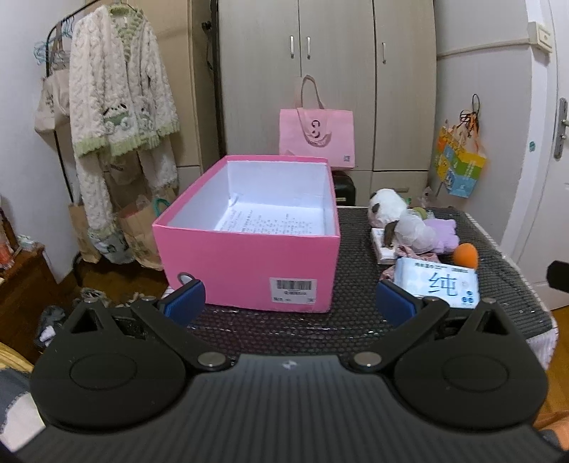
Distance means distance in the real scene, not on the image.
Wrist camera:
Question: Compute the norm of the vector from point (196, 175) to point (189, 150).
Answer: roughly 14.1 centimetres

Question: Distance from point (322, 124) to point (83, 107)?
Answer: roughly 93.8 centimetres

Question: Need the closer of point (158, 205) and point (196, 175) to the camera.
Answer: point (158, 205)

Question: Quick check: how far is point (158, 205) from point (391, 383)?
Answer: roughly 124.3 centimetres

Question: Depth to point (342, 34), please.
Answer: roughly 95.9 centimetres

